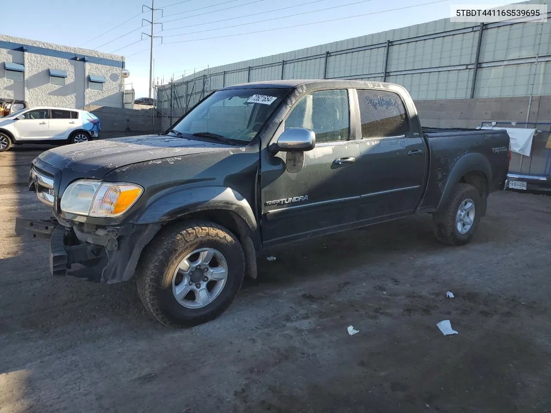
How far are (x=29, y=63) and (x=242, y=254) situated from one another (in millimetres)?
30551

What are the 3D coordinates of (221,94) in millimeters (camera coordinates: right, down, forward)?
(-568, -1184, 4445)

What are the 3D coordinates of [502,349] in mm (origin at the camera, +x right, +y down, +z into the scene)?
(1662, 1044, 3094)

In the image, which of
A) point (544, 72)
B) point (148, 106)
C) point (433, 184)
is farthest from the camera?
point (148, 106)

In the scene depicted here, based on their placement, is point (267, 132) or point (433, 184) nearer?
point (267, 132)

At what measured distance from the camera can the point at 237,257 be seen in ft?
11.0

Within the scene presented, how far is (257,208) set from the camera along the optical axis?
3490mm

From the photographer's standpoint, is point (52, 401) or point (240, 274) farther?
point (240, 274)

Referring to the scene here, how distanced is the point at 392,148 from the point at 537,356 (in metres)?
2.28

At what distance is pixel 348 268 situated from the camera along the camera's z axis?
4617mm

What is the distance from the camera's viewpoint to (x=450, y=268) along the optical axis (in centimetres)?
470

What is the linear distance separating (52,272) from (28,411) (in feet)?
2.96

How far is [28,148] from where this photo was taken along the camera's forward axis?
1688 centimetres

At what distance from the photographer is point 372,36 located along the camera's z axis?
14.9 metres

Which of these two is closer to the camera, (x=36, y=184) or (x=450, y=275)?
(x=36, y=184)

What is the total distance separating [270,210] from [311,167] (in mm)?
538

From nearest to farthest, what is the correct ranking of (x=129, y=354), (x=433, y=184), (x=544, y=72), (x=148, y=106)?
(x=129, y=354), (x=433, y=184), (x=544, y=72), (x=148, y=106)

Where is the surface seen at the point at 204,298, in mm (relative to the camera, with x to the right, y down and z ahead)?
(-554, 715, 3287)

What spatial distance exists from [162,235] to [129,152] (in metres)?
0.72

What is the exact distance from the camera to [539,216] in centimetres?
728

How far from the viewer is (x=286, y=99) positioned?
12.2 feet

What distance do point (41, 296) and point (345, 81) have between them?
11.3 feet

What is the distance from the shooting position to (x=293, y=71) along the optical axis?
19.0 m
